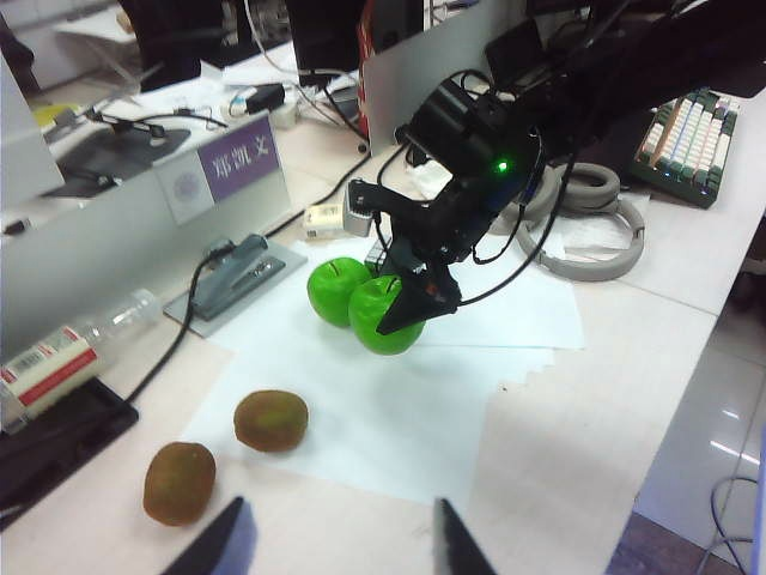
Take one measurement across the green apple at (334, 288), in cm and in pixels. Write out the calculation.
Real span ≈ 7.7 cm
Edges: (321, 317), (348, 258)
Span in pixels = √((348 − 321)² + (317 − 258)²) = 65 px
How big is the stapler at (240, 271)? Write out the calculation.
Real span ≈ 12.1 cm
Edges: (194, 309), (267, 250)
Span in pixels = √((267 − 194)² + (309 − 250)²) = 94 px
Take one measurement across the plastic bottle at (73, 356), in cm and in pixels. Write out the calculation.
Real span ≈ 6.3 cm
Edges: (55, 330), (89, 378)
Span in pixels = √((89 − 55)² + (378 − 330)²) = 59 px
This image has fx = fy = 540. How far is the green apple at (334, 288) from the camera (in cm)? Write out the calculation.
Depth = focal length × real span ÷ span in pixels = 540 × 7.7 ÷ 65 = 64.0 cm
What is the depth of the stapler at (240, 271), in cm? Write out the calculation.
Depth = focal length × real span ÷ span in pixels = 540 × 12.1 ÷ 94 = 69.5 cm
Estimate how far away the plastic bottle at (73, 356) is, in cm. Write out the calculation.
Depth = focal length × real span ÷ span in pixels = 540 × 6.3 ÷ 59 = 57.7 cm
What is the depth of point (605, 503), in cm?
48.0
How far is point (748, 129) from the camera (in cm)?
96.9
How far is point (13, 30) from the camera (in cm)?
336.0
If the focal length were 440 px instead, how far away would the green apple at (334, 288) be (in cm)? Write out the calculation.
Depth = focal length × real span ÷ span in pixels = 440 × 7.7 ÷ 65 = 52.1 cm
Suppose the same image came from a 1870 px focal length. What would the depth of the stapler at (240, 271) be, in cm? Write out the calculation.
Depth = focal length × real span ÷ span in pixels = 1870 × 12.1 ÷ 94 = 240.7 cm
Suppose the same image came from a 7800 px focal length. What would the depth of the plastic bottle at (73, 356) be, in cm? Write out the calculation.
Depth = focal length × real span ÷ span in pixels = 7800 × 6.3 ÷ 59 = 832.9 cm
